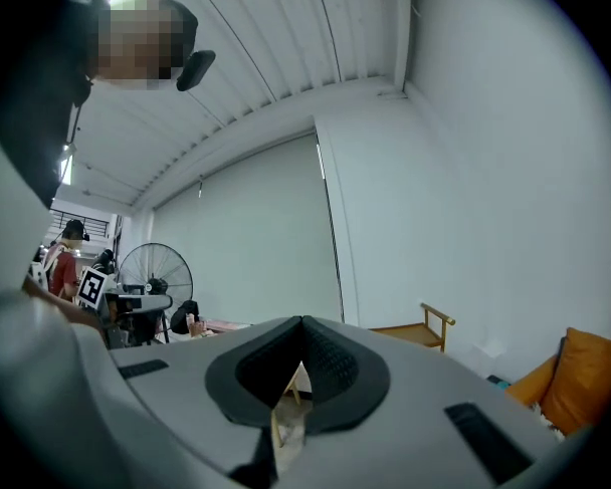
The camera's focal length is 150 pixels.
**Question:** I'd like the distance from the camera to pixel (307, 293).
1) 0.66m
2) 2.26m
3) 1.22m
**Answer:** 3) 1.22m

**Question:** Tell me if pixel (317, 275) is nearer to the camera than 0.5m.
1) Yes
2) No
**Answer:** 2) No

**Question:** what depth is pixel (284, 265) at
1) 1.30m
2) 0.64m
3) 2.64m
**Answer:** 1) 1.30m

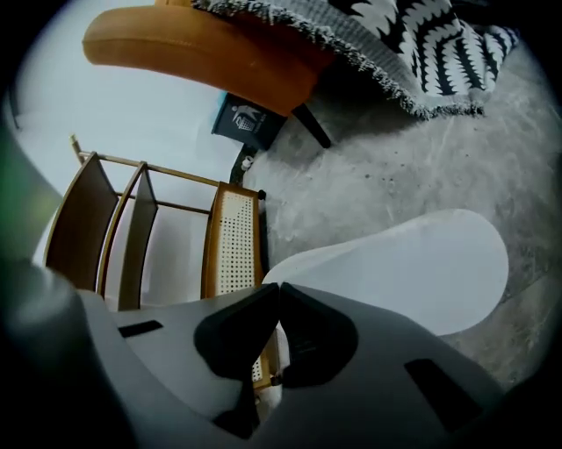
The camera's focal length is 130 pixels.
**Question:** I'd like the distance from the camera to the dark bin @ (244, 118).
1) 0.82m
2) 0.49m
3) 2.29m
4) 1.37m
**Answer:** 2) 0.49m

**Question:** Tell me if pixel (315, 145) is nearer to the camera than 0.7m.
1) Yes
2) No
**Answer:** 1) Yes

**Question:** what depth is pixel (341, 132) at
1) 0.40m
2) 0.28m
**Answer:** 2) 0.28m

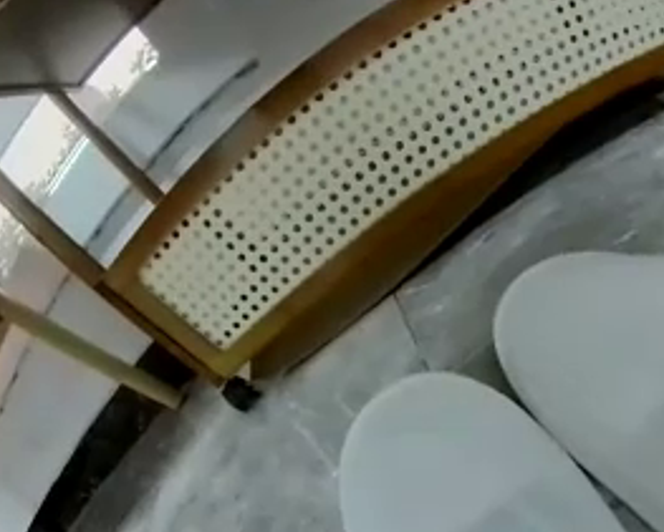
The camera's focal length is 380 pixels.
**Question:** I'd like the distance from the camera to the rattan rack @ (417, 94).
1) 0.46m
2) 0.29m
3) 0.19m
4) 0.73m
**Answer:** 2) 0.29m

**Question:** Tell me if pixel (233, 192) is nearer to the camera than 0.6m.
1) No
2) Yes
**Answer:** 2) Yes

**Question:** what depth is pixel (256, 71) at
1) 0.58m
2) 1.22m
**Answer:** 1) 0.58m

